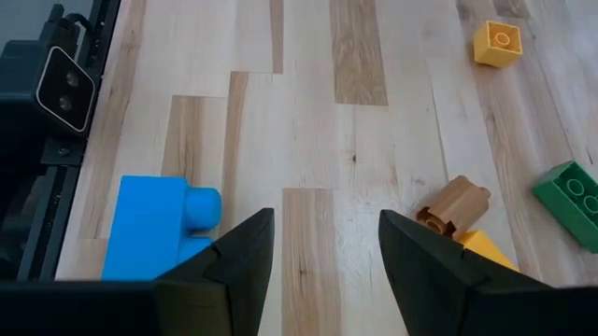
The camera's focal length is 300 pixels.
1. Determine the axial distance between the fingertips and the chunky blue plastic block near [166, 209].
6.3 cm
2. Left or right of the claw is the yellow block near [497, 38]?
right
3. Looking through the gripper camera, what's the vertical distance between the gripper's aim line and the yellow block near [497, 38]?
up 7.1 cm
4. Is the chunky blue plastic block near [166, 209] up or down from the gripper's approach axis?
down
